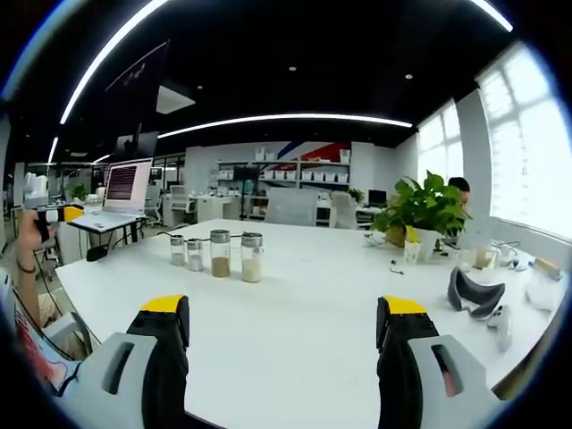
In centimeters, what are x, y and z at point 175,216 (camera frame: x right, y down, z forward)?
(-235.1, 5.7, 361.4)

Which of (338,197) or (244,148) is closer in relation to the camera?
(338,197)

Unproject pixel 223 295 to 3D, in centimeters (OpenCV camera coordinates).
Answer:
(-13.8, 18.7, 39.0)

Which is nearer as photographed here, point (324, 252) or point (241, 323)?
point (241, 323)

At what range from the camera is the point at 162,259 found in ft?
1.733

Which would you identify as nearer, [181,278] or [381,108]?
[181,278]

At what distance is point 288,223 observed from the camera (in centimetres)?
165.0

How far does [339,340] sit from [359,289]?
20.9 cm

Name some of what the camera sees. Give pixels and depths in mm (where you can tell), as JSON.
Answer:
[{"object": "potted plant", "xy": [424, 210], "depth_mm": 595}, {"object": "grey headset", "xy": [474, 294]}, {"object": "largest bottle", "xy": [253, 257], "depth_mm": 460}]

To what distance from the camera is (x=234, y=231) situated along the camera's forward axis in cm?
101.5

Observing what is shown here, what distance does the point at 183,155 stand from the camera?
513.9cm

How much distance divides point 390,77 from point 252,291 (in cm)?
320.2

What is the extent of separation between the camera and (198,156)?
5279 mm

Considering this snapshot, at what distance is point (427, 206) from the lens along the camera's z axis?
54.5 cm

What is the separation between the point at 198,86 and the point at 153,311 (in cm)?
339.3

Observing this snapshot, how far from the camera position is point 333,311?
1.140 feet

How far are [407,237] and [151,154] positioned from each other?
2.226m

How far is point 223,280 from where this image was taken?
46.3 cm
